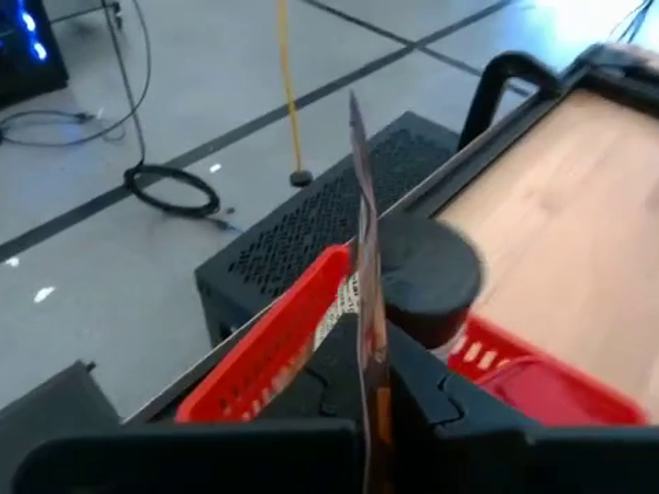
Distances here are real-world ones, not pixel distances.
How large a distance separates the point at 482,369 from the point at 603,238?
195 millimetres

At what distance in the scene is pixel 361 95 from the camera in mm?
2090

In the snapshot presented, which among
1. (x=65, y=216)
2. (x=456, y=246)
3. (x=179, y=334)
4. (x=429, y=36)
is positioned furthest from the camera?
(x=429, y=36)

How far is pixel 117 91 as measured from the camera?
6.457 feet

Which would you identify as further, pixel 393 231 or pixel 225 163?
pixel 225 163

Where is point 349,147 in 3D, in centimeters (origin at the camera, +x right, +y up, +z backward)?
(7.9, 40.4, -181.1)

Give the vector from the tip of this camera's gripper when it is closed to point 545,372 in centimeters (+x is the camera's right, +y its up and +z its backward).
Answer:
(6.7, -2.3, -4.4)

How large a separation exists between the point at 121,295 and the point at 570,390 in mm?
1292

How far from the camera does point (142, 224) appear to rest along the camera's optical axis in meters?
1.43

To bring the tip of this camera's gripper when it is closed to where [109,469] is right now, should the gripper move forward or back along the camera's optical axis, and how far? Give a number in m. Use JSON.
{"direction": "back", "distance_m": 0.074}

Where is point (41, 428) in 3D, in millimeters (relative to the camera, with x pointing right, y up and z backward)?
(-332, -210, -498)

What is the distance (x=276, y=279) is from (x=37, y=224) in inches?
46.72

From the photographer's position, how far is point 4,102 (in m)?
1.83

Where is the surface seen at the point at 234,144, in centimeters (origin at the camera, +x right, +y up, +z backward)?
(-38.0, 40.6, -176.0)

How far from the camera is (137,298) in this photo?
124.5cm

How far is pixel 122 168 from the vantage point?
5.307ft

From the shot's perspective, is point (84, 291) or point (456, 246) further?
point (84, 291)

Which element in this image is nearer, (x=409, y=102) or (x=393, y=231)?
(x=393, y=231)

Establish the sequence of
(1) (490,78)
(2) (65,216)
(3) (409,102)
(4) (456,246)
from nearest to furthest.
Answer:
1. (4) (456,246)
2. (1) (490,78)
3. (2) (65,216)
4. (3) (409,102)

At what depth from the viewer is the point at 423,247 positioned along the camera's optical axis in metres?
0.15

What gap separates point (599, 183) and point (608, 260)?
3.59 inches

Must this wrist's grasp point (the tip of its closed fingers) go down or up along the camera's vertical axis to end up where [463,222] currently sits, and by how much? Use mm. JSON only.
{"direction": "up", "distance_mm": 38}

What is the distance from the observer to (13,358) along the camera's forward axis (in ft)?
3.60

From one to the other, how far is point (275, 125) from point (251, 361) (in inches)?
70.49

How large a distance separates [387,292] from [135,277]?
1.30m

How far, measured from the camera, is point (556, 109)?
0.45 meters

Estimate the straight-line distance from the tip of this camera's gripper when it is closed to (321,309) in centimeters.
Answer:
10.3
